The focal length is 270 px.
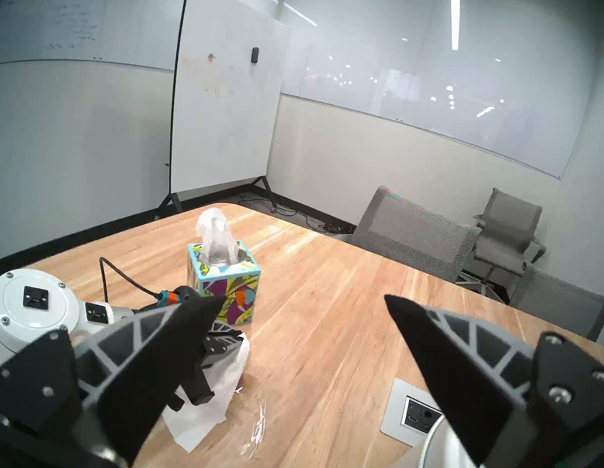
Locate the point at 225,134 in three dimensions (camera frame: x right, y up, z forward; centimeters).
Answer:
(-64.7, 84.3, 217.6)

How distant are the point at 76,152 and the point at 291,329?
185.2cm

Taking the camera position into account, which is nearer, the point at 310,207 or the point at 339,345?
the point at 339,345

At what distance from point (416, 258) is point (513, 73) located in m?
1.95

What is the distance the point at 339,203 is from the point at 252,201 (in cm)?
99.8

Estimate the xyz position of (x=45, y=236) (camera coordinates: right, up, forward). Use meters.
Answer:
(-1.702, -0.023, 1.478)

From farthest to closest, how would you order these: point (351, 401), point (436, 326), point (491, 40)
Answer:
point (491, 40), point (351, 401), point (436, 326)

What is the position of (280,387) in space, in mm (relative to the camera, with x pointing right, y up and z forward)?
(-36, -252, 416)

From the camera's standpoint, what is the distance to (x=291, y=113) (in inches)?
105.15

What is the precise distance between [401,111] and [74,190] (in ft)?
8.52

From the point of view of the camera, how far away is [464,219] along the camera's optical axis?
221.4 cm

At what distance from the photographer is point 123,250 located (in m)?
0.63

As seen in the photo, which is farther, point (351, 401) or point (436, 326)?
point (351, 401)

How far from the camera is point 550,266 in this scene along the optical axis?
1945 millimetres

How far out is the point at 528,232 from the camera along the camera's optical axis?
186.6cm

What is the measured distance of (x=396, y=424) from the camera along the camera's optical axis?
388 mm

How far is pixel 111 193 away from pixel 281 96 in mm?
1862

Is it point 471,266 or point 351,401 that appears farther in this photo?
point 471,266

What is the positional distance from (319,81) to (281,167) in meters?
0.96

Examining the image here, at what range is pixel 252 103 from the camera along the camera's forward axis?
7.480ft

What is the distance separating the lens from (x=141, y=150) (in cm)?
187.5

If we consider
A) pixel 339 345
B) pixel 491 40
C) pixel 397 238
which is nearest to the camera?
pixel 339 345

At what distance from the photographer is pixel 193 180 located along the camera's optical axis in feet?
6.89
